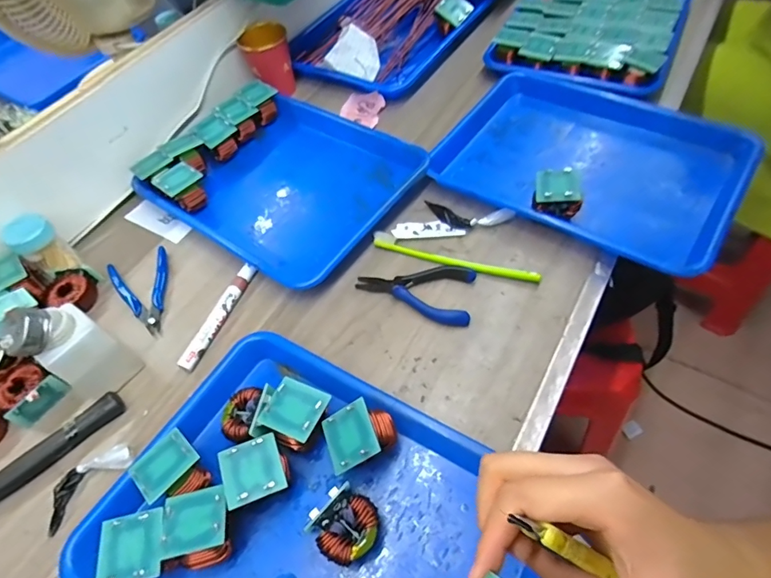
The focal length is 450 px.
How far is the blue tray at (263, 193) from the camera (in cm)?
59.3
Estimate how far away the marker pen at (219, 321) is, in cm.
48.3
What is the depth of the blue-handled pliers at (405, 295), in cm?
47.6
